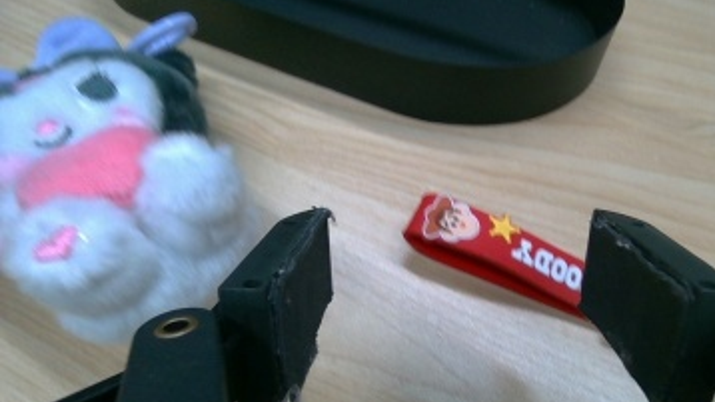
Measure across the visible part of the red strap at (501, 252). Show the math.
Actual span ≈ 2.0 cm
Edge pixels: (491, 280), (513, 225)
Span in the image = √((513 − 491)² + (280 − 225)²) = 59 px
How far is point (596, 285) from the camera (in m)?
0.094
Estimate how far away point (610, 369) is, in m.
0.127
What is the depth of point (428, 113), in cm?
18.6
